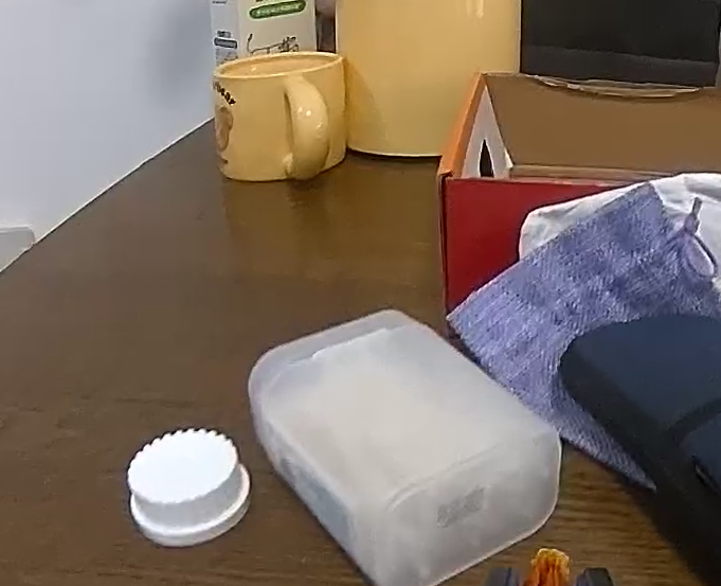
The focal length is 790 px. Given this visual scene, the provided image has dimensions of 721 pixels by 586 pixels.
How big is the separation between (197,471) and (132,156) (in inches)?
29.64

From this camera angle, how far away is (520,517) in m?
0.218

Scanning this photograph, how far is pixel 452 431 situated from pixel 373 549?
40 millimetres

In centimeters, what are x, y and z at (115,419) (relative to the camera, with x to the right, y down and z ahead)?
(-10.0, 4.7, 30.5)

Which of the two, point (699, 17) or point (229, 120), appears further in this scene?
point (699, 17)

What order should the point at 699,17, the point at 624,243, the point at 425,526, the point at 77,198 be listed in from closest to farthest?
the point at 425,526, the point at 624,243, the point at 699,17, the point at 77,198

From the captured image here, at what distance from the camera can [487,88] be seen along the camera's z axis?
49.2 centimetres

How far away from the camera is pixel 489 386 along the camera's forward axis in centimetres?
23.3

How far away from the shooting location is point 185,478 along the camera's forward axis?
0.240 metres

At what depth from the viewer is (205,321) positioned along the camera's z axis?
371 mm

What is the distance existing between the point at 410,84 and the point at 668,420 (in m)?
0.384

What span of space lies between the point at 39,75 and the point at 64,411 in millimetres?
734

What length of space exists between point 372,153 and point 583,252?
12.69 inches

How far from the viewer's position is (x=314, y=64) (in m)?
0.578

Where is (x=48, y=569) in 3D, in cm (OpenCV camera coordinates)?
(-10.5, 8.3, 23.1)

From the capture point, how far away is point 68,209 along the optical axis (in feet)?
3.223

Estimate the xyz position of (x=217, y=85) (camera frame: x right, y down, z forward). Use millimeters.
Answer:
(-105, -145, 540)

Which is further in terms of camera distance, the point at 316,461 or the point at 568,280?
the point at 568,280

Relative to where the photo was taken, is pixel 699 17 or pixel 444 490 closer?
pixel 444 490

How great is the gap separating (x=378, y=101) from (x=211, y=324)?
25.8 centimetres

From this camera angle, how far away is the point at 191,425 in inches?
11.62

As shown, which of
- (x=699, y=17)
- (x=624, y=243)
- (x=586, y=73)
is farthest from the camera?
(x=586, y=73)

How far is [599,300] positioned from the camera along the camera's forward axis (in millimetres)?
283
